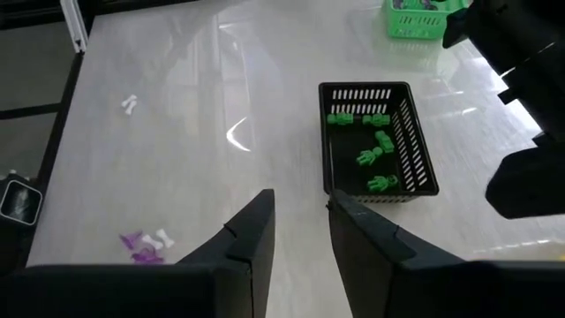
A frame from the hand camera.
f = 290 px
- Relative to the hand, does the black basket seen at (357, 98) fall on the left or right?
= right
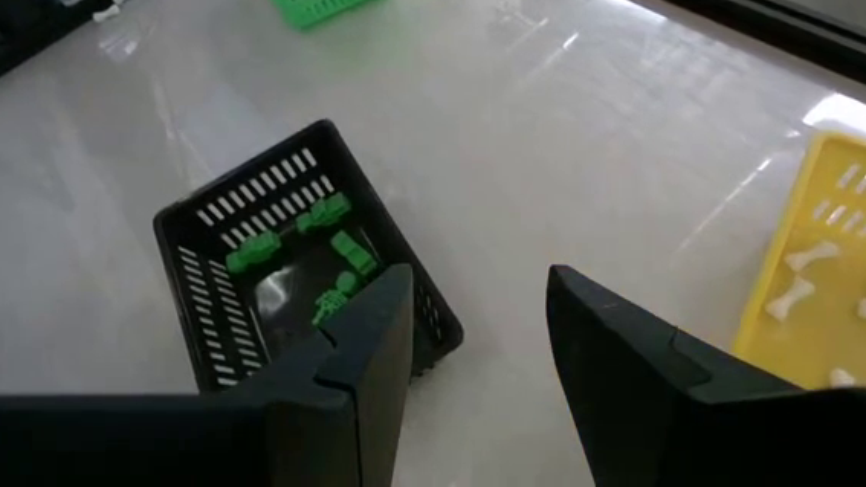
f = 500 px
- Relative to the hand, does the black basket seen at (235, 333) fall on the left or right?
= left
